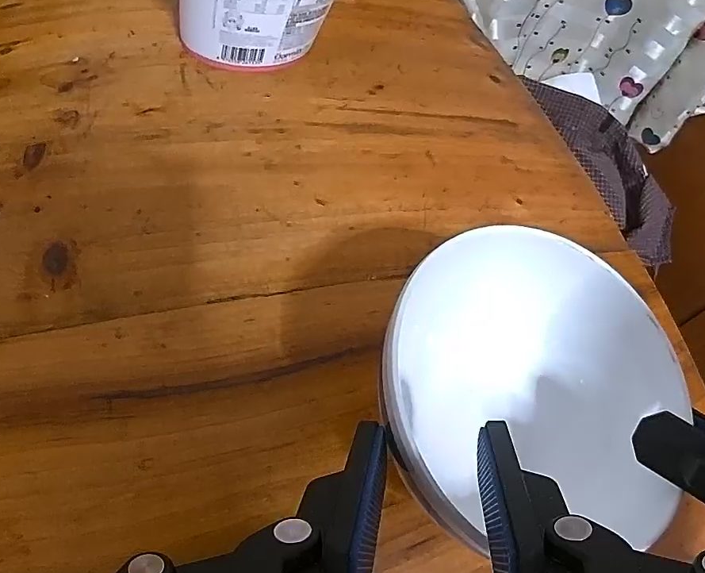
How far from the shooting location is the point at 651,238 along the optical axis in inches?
22.74

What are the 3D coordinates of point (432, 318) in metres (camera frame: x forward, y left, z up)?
(0.147, -0.024, -0.010)

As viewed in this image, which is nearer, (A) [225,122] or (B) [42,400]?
(B) [42,400]

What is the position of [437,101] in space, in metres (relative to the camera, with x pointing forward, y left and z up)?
(0.299, -0.052, 0.122)

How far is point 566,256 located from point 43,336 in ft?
0.640

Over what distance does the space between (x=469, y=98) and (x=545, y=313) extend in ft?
0.674

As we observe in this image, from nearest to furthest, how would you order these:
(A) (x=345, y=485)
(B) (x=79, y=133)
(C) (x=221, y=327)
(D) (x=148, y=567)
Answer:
1. (D) (x=148, y=567)
2. (A) (x=345, y=485)
3. (C) (x=221, y=327)
4. (B) (x=79, y=133)

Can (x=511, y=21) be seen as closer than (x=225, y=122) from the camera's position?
No

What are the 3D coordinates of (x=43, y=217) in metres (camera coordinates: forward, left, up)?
(0.181, 0.137, 0.031)

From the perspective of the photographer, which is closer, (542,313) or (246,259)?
(542,313)

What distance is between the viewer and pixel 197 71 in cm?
25.3

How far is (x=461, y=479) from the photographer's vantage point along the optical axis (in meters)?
0.137

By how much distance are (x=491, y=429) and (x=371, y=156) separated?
179mm

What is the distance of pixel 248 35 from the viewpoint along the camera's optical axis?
0.783ft

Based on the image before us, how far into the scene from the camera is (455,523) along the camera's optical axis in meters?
0.107

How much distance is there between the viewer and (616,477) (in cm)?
13.8

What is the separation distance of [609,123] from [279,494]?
0.663 m

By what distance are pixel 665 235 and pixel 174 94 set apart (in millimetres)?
658

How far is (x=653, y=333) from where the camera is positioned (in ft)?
0.492

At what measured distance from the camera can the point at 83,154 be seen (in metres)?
0.203

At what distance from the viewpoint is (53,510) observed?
0.420ft

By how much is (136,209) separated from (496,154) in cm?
21.0

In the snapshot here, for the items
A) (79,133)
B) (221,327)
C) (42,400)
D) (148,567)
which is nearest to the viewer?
(148,567)
